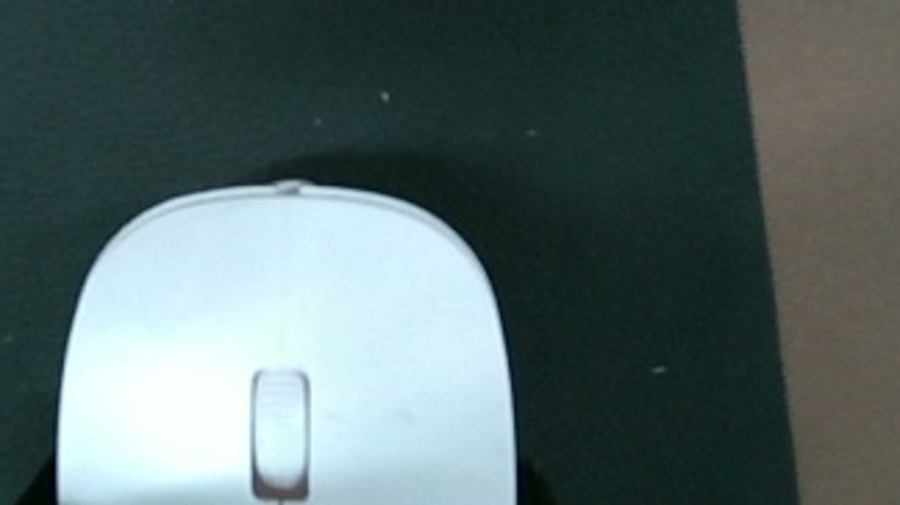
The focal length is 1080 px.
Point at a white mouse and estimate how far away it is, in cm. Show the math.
Pixel: (287, 409)
Opposite edges: (59, 489), (512, 489)
Apparent size = 512 - 59 = 453 px
Real size: about 5.8 cm
Depth = focal length * real size / apparent size = 1080 * 5.8 / 453 = 13.8 cm
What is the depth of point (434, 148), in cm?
16.5
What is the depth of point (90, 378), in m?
0.14
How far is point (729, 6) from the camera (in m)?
0.16
